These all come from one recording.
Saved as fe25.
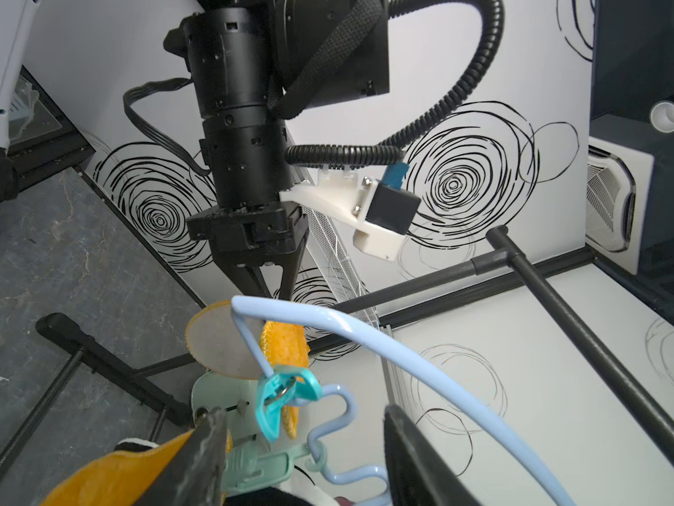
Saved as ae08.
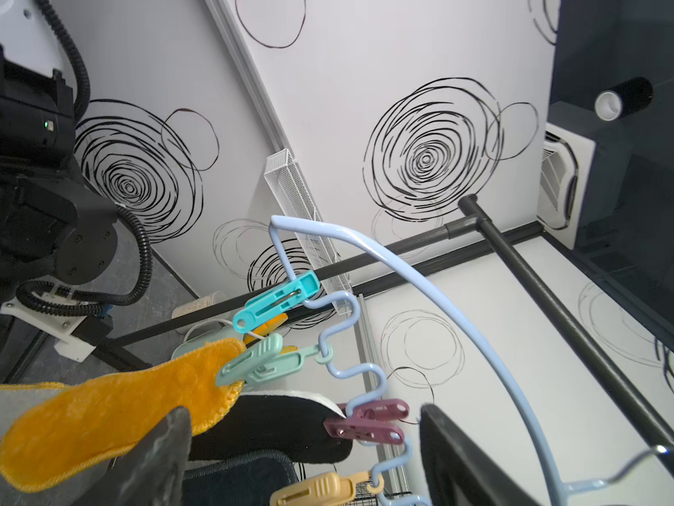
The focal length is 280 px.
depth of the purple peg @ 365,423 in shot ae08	0.231 meters
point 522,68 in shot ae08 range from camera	0.607 meters
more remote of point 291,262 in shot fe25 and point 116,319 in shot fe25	point 116,319 in shot fe25
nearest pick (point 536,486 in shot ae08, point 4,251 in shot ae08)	point 4,251 in shot ae08
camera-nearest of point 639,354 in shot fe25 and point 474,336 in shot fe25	point 639,354 in shot fe25
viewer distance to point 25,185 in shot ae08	0.192 meters
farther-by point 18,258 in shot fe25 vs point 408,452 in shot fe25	0.292 meters
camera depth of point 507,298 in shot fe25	0.795 meters
